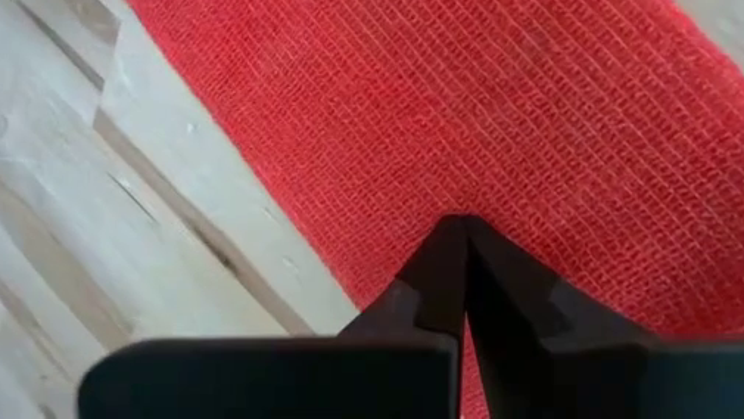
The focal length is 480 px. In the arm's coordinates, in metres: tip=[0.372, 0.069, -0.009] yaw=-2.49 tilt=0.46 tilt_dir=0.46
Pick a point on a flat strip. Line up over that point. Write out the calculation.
Flat strip: pixel (560, 185)
Where the gripper would land: (468, 236)
Offset right in the image ≈ 0.019 m
Offset up in the image ≈ 0.015 m
Image right, in the arm's axes = (cos(yaw), sin(yaw)) = (cos(-2.49), sin(-2.49)) = (-0.795, -0.606)
Image up, in the arm's axes = (-sin(yaw), cos(yaw)) = (0.606, -0.795)
Move = offset right × image right + offset up × image up = 0.019 × (-0.795, -0.606) + 0.015 × (0.606, -0.795) = (-0.006, -0.023) m
New position = tip + move = (0.372, 0.069) + (-0.006, -0.023) = (0.366, 0.046) m
Distance to move = √((-0.006)² + (-0.023)²) = 0.024 m
Lined up before moving (within 0.02 m)? 0.024 ≥ 0.02, so no
